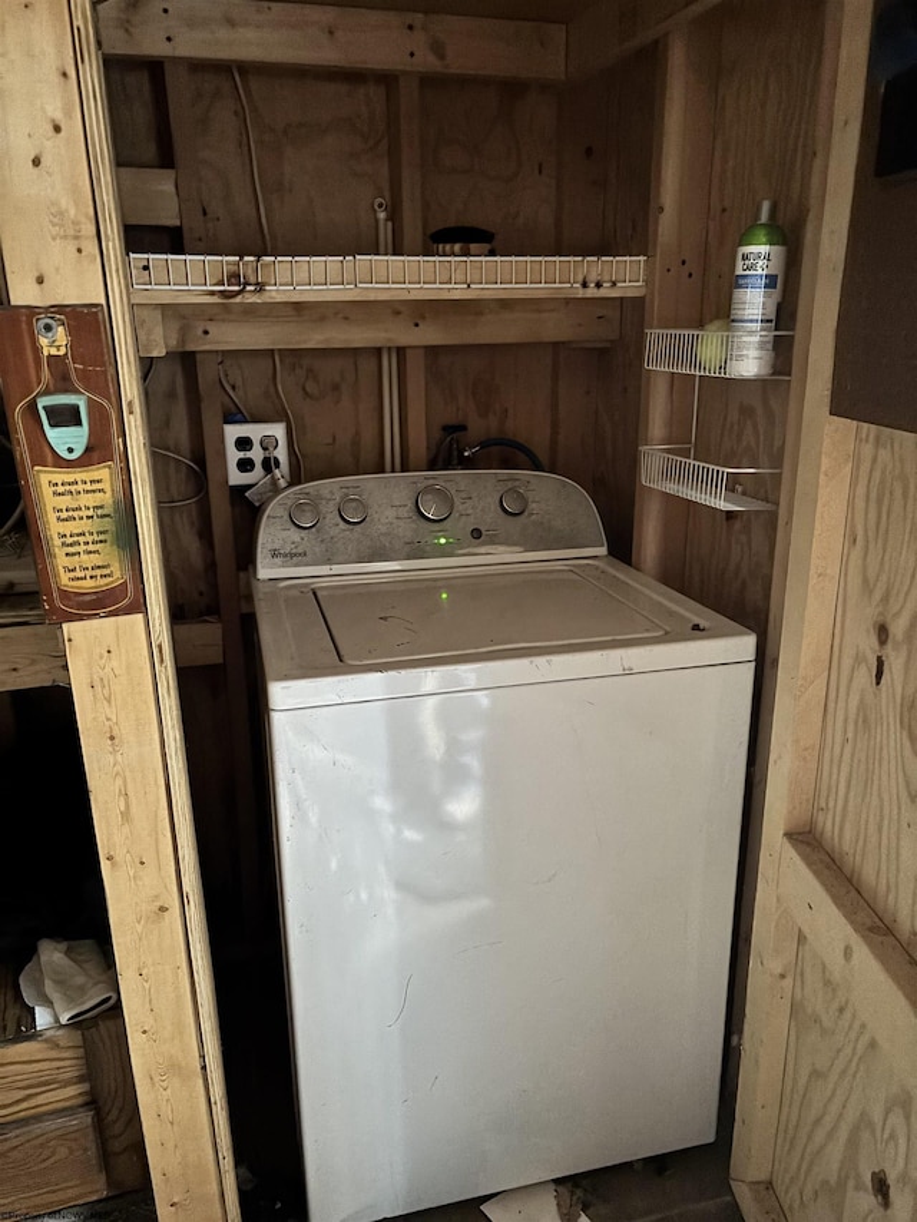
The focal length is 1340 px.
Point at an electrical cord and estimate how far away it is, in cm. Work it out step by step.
Pixel: (267, 251)
Edge pixels: (232, 65), (301, 477)
Size in the image = √((301 - 232)² + (477 - 65)²) = 418 px
Physical size ≈ 73.5 cm
Distance = focal length × physical size / size in the image = 1340 × 73.5 / 418 = 235.6 cm
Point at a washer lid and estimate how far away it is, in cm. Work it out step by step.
Pixel: (476, 631)
Edge pixels: (261, 639), (747, 631)
Size in the image = √((747 - 261)² + (639 - 631)²) = 486 px
Physical size ≈ 70.3 cm
Distance = focal length × physical size / size in the image = 1340 × 70.3 / 486 = 193.8 cm
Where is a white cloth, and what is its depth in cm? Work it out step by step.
Pixel: (69, 980)
Edge pixels: (22, 972), (116, 989)
Size in the image = √((116 - 22)² + (989 - 972)²) = 96 px
Physical size ≈ 14.0 cm
Distance = focal length × physical size / size in the image = 1340 × 14.0 / 96 = 195.4 cm
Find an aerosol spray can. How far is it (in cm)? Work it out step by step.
Pixel: (757, 295)
Edge pixels: (747, 377), (767, 199)
Size in the image = √((767 - 747)² + (377 - 199)²) = 179 px
Physical size ≈ 25.1 cm
Distance = focal length × physical size / size in the image = 1340 × 25.1 / 179 = 187.9 cm
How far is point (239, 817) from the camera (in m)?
2.585
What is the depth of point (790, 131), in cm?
190.6
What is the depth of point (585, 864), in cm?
193.8
